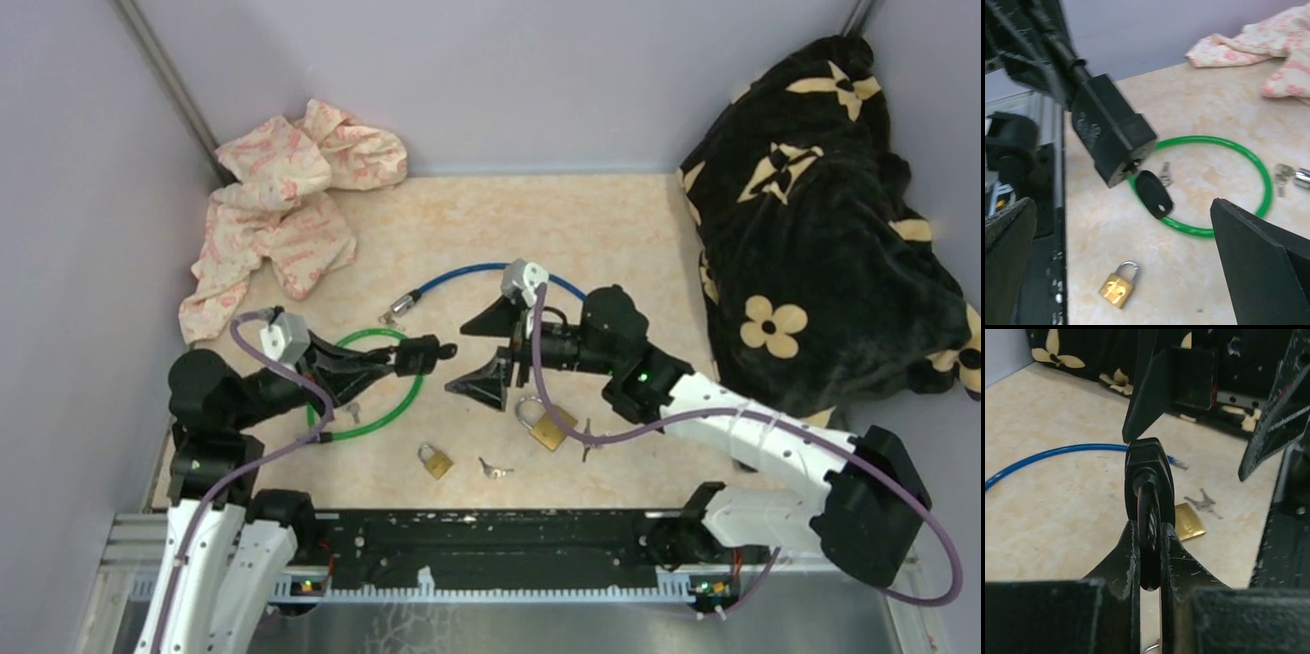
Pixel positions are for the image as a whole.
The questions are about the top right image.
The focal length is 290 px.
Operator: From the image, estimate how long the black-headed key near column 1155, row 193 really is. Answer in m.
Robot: 0.028 meters end to end.
